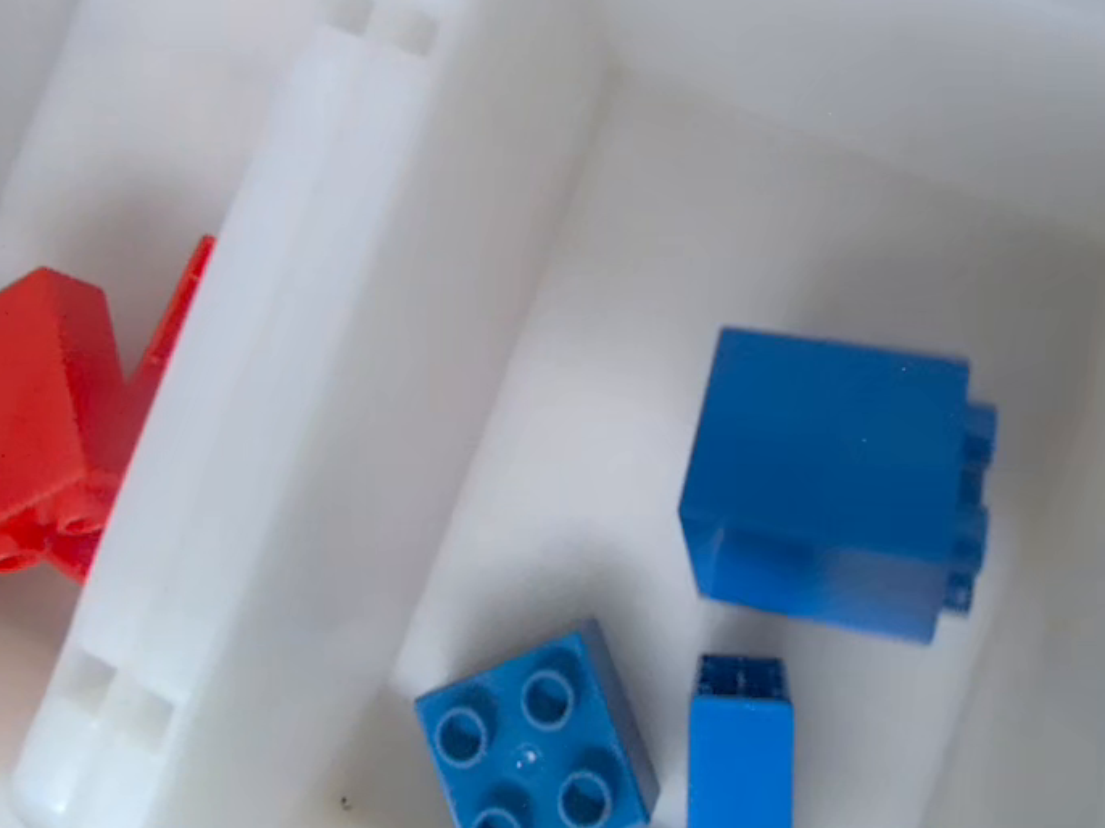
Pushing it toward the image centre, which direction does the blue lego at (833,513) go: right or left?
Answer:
Left.
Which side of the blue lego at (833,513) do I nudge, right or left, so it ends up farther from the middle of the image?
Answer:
Left.
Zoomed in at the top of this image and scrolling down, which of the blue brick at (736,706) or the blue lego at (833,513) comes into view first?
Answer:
The blue lego.
